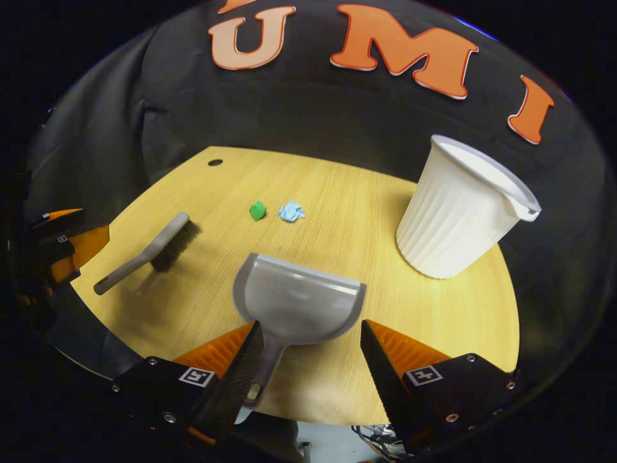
**Question:** Tell me the distance from the viewpoint to the green scrap at (258, 210). Answer in centimetres.
**Answer:** 40.6cm

**Question:** If you stretched a string from the blue scrap at (291, 211) straight to the white ribbed garbage bin at (462, 206), how long would it be (centimetres)?
**Answer:** 31.6cm

**Question:** Is point (181, 269) less than 60cm out from the lens? Answer yes or no.
**Answer:** Yes

**Question:** Distance from the green scrap at (258, 210) to point (364, 313) (centimetres)?
**Answer:** 29.5cm

